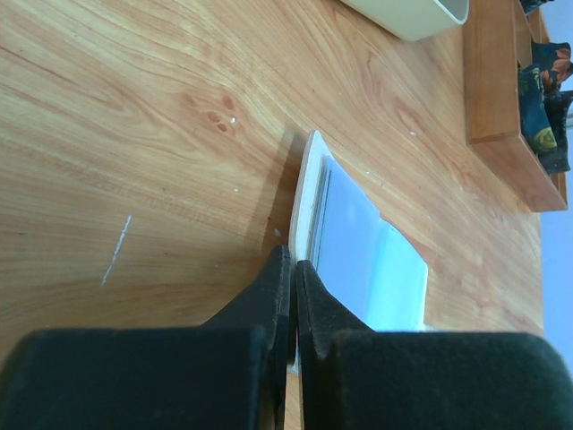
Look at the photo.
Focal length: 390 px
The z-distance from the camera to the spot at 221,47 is 0.157 m.
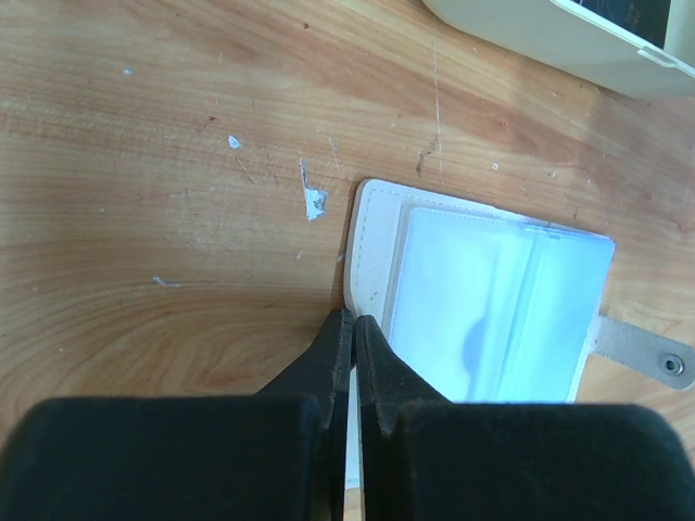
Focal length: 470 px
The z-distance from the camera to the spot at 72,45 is 0.100 m.
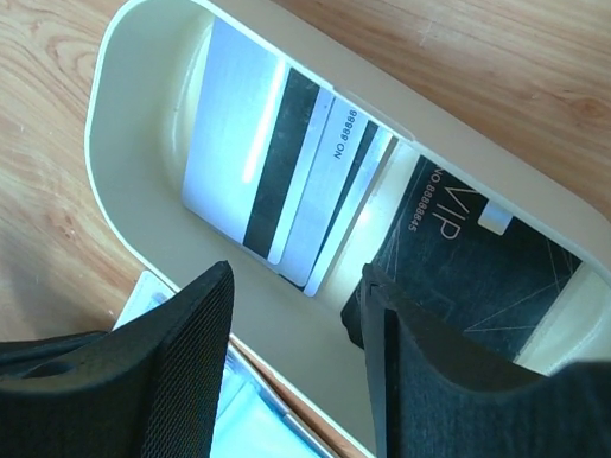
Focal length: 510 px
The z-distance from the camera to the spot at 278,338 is 0.189 m.
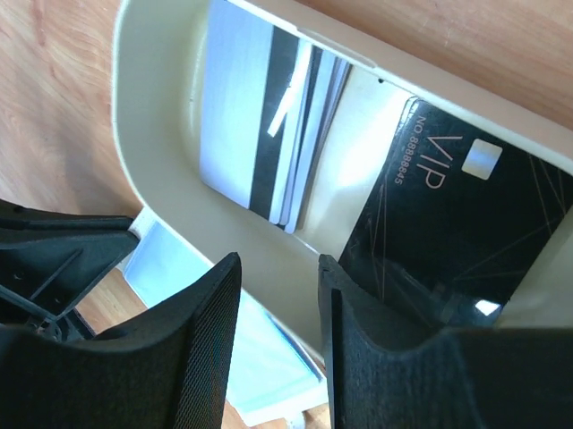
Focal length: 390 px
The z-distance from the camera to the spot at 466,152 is 0.117 m.
